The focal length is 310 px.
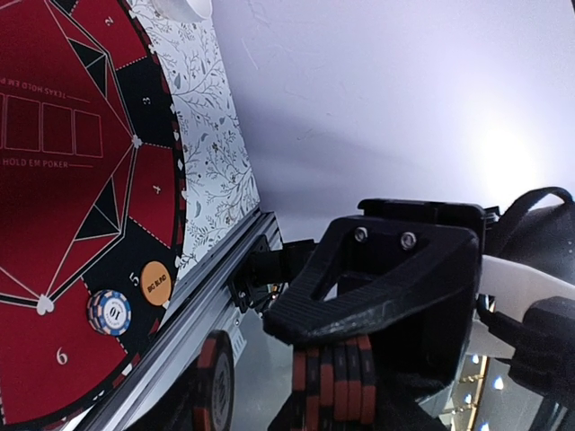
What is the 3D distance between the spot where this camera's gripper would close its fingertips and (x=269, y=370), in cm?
52.5

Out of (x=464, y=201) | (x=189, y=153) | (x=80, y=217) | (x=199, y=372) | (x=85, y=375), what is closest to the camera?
(x=199, y=372)

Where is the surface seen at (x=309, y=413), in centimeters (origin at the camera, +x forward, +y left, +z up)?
(6.3, -0.6, -4.9)

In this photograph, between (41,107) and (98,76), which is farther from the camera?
(98,76)

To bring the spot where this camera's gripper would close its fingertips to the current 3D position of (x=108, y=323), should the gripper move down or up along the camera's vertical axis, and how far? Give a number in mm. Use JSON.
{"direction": "down", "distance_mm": 44}

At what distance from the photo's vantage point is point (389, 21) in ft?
1.833

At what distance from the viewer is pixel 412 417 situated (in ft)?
0.178

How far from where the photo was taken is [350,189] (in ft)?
2.314

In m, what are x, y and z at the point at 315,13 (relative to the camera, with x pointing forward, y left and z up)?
(0.589, -0.069, 0.445)

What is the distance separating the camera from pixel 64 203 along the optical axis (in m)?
0.214

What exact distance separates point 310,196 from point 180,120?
392 mm

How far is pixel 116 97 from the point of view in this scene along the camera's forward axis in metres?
0.289

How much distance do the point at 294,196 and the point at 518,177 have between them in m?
0.569

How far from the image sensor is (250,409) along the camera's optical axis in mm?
441

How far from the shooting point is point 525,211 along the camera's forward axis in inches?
6.20

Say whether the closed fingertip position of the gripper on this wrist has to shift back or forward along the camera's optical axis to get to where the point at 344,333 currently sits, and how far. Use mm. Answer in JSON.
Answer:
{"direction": "back", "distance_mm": 18}

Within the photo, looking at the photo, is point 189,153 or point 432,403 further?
point 189,153

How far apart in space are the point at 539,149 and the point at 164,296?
83.3 centimetres

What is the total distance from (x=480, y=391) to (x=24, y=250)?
4380mm

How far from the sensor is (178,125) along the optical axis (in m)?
0.409

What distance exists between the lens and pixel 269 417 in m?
0.498

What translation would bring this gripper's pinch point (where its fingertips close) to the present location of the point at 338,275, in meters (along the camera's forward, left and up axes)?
(0.023, -0.020, 0.027)

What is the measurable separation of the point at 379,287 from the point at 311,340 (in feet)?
0.088

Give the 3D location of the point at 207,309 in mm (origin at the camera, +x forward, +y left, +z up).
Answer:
(401, 108, -135)

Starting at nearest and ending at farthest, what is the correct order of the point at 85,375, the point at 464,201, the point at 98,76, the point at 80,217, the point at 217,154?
the point at 85,375
the point at 80,217
the point at 98,76
the point at 217,154
the point at 464,201

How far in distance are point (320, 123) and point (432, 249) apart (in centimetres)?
61.3

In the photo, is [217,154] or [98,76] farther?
[217,154]
